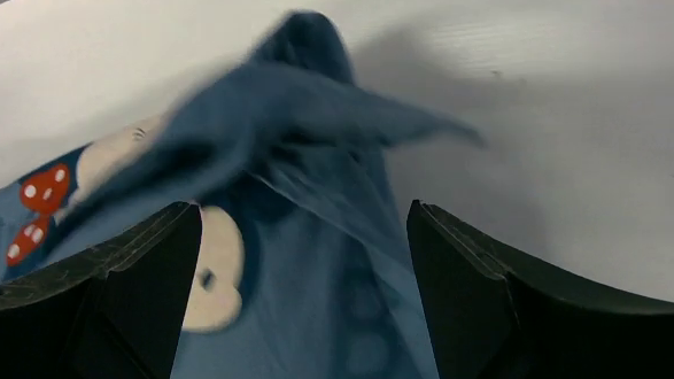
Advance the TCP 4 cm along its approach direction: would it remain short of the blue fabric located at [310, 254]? Yep
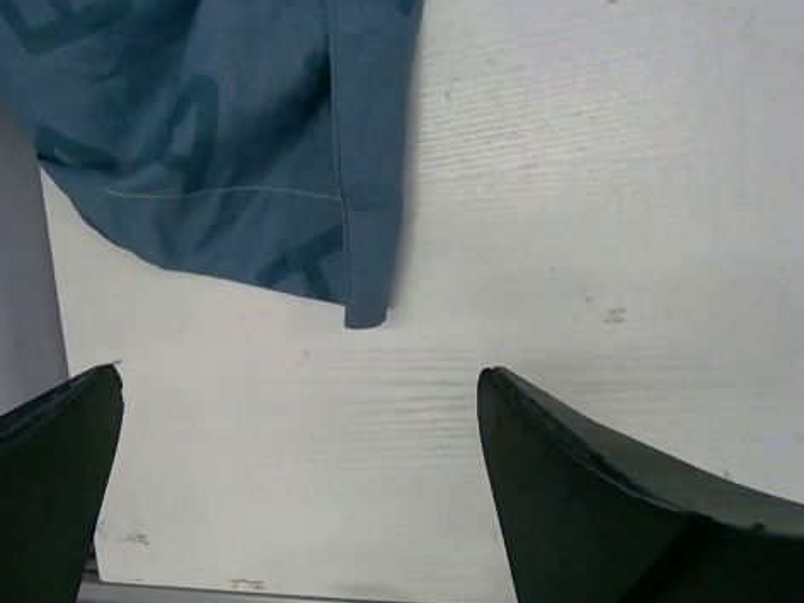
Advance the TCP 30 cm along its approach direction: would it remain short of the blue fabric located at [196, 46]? Nope
